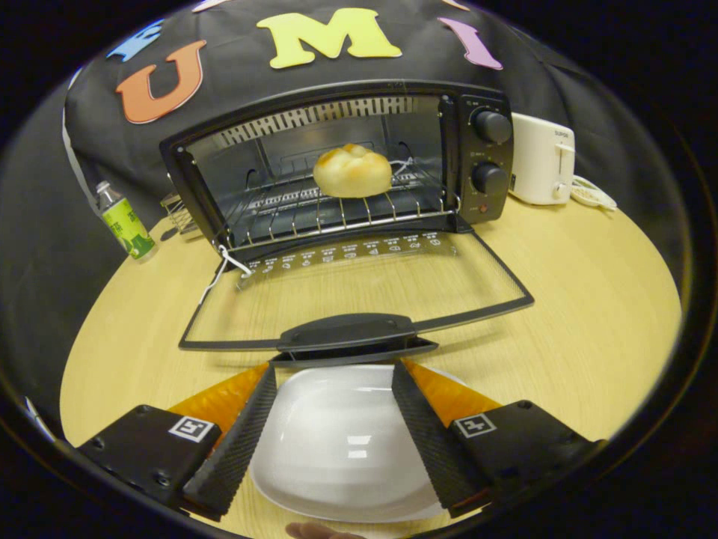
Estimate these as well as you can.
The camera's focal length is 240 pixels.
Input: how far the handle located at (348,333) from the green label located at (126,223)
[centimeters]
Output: 45.1 cm
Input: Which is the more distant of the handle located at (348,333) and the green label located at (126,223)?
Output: The green label
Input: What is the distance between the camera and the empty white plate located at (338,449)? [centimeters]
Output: 10.8 cm
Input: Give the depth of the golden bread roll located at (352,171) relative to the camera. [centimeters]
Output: 21.5 cm
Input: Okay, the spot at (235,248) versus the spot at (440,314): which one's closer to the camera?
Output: The spot at (440,314)
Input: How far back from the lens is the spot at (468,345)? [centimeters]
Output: 16.1 cm
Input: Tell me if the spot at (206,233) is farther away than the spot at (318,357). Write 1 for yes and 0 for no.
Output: 1
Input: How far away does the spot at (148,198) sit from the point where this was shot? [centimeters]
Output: 47.8 cm
